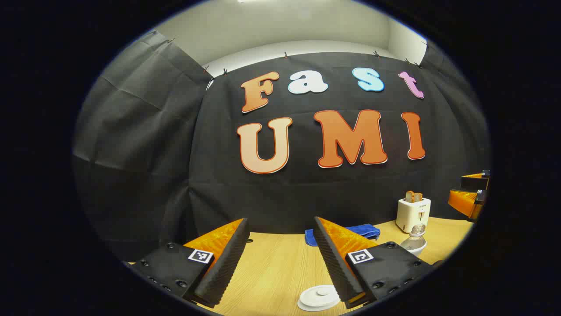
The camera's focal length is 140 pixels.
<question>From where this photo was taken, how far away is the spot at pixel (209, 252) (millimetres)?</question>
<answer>70 mm</answer>
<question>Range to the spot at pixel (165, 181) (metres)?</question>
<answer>0.499 m</answer>
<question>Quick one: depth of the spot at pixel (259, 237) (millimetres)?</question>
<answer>609 mm</answer>
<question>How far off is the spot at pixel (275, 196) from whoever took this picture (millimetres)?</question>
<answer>670 mm</answer>
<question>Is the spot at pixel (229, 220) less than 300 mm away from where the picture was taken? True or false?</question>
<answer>False</answer>
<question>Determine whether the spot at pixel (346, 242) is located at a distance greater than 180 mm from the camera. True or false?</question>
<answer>False</answer>
